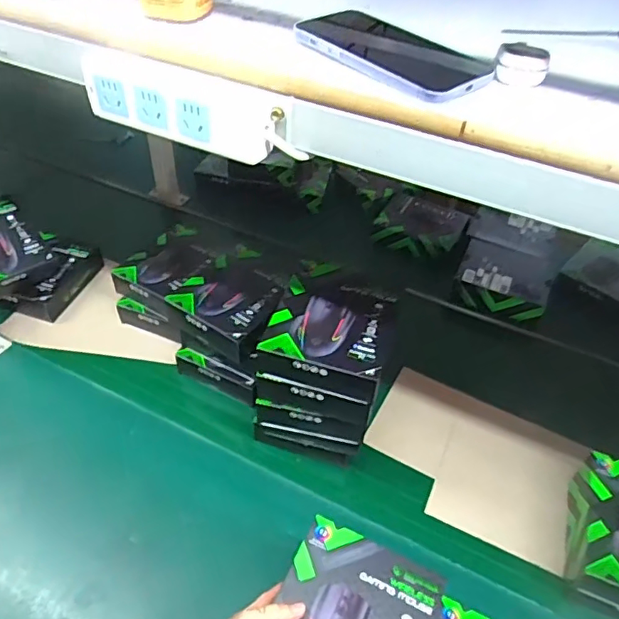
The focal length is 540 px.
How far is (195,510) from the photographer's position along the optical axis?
2.554 ft

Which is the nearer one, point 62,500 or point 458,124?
point 458,124

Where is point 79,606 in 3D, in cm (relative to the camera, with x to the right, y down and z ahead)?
(-29.5, 38.0, 69.3)

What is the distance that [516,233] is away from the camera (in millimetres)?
1137

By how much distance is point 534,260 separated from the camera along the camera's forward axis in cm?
111.6

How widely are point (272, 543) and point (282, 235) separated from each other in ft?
2.457

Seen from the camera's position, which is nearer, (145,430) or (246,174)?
(145,430)

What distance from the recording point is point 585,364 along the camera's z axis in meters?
1.097

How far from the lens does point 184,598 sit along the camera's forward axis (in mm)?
703

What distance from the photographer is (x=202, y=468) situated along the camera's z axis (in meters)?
0.814

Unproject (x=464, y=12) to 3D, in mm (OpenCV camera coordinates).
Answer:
(260, -500, 911)

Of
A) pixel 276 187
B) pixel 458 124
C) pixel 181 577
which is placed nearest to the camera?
pixel 458 124

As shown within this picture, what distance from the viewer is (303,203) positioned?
1.270 metres

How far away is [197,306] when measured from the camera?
871 millimetres

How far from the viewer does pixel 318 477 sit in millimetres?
858

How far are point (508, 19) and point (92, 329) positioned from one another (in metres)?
0.893

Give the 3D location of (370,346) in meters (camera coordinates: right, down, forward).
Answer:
(0.077, 0.046, 0.683)

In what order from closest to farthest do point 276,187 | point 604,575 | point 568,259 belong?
point 604,575, point 568,259, point 276,187

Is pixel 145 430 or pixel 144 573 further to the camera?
pixel 145 430

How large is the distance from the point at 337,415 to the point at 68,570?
413mm

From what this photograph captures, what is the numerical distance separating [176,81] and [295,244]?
0.875 metres

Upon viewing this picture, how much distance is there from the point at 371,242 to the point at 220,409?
0.549 meters

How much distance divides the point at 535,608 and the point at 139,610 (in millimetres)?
516
